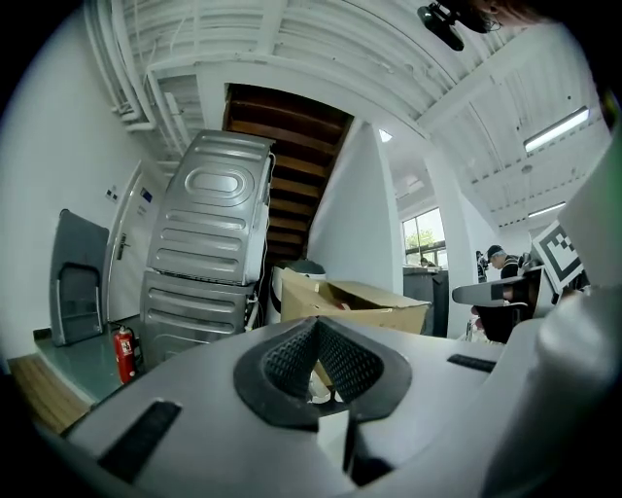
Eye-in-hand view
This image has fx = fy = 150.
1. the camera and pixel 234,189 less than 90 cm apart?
Yes
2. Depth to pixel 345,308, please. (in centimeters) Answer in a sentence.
It's roughly 78.1 cm from the lens.
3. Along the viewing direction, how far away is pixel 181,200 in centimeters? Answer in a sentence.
Pixel 181,200 sits about 52.9 cm away.
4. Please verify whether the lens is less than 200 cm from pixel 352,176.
Yes
